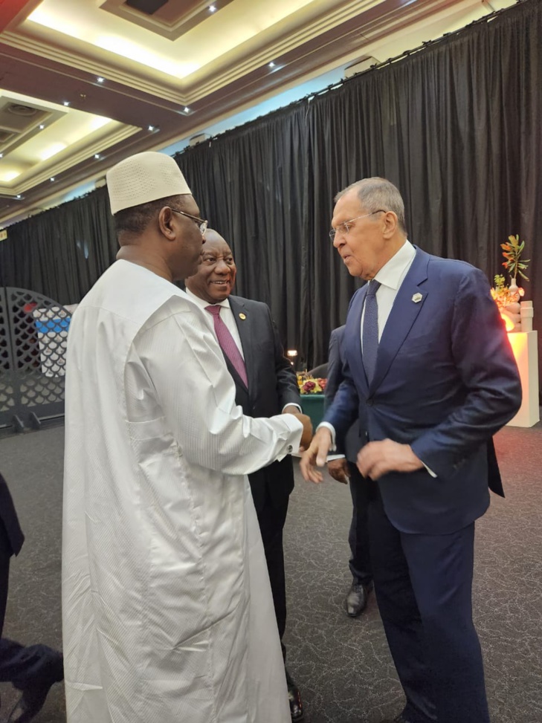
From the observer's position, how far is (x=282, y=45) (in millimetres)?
5613

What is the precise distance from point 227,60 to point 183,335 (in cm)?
610

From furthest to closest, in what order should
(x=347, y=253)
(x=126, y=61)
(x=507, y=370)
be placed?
(x=126, y=61), (x=347, y=253), (x=507, y=370)

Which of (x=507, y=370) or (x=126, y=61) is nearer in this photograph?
(x=507, y=370)

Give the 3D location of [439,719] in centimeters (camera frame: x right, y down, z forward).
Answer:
(43, 91, 130)

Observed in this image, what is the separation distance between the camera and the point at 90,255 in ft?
35.2

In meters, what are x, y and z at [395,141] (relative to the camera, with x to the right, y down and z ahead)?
(1.39, -2.44, 5.71)

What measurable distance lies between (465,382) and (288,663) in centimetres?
127

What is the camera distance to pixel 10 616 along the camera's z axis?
224cm

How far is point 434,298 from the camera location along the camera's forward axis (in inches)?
47.6

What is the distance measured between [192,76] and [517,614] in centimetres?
671

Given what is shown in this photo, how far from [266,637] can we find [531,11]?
557cm

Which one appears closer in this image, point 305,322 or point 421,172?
point 421,172

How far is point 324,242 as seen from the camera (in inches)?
259

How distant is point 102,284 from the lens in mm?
1124

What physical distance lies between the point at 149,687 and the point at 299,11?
19.7 ft

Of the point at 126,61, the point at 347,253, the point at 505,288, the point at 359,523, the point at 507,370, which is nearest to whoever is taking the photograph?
the point at 507,370

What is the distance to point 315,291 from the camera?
6.69 metres

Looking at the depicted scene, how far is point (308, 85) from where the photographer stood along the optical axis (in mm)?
6543

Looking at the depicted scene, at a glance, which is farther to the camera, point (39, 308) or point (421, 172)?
point (39, 308)

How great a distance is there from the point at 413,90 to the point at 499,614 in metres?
5.23

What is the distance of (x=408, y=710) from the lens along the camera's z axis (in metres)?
1.47

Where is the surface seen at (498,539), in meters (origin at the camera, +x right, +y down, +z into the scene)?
(1.14, 0.89, 2.58)
